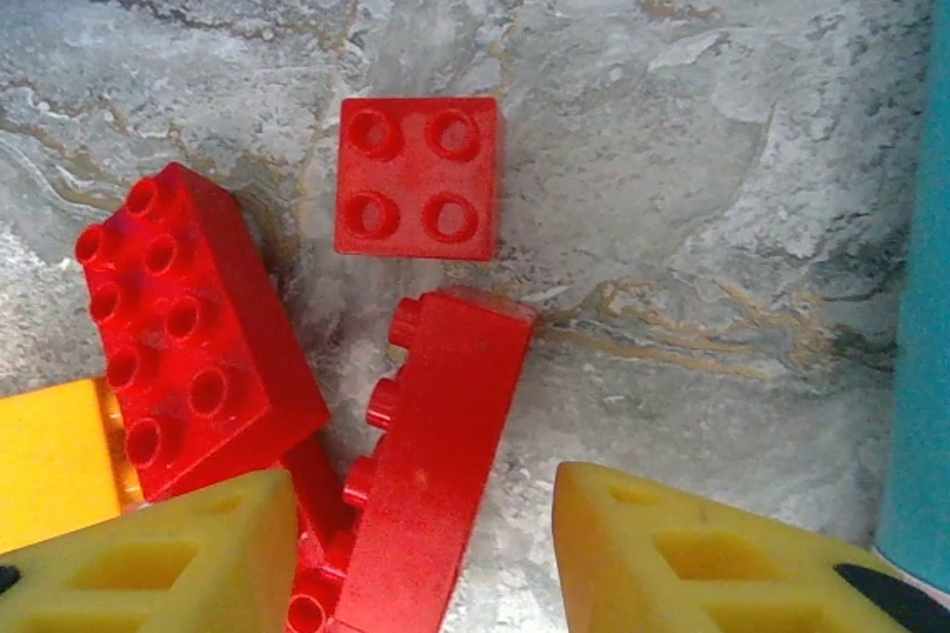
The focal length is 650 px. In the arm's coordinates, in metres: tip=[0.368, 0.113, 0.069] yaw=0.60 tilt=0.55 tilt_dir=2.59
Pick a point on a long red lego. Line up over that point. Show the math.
Long red lego: at (385, 585)
Where the gripper would land: (462, 451)
Offset right in the image ≈ -0.016 m
Offset up in the image ≈ -0.027 m
Image right, in the arm's axes = (cos(yaw), sin(yaw)) = (cos(0.60), sin(0.60)) = (0.825, 0.565)
Image up, in the arm's axes = (-sin(yaw), cos(yaw)) = (-0.565, 0.825)
Move = offset right * image right + offset up * image up = -0.016 * (0.825, 0.565) + (-0.027) * (-0.565, 0.825) = (0.002, -0.031) m
Goal = tip + move = (0.368, 0.113) + (0.002, -0.031) = (0.370, 0.082) m
Distance to move = sqrt(0.002^2 + (-0.031)^2) = 0.031 m
Lined up to begin with (within 0.02 m)? 0.031 >= 0.02, so no
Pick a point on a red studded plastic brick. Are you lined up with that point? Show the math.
Red studded plastic brick: at (419, 159)
Where the gripper would land: (462, 451)
Offset right in the image ≈ -0.007 m
Offset up in the image ≈ 0.055 m
Image right, in the arm's axes = (cos(yaw), sin(yaw)) = (cos(0.60), sin(0.60)) = (0.825, 0.565)
Image up, in the arm's axes = (-sin(yaw), cos(yaw)) = (-0.565, 0.825)
Move = offset right * image right + offset up * image up = -0.007 * (0.825, 0.565) + 0.055 * (-0.565, 0.825) = (-0.037, 0.041) m
Goal = tip + move = (0.368, 0.113) + (-0.037, 0.041) = (0.331, 0.154) m
Distance to move = sqrt((-0.037)^2 + 0.041^2) = 0.055 m
Lined up (within 0.02 m)? 0.055 >= 0.02, so no
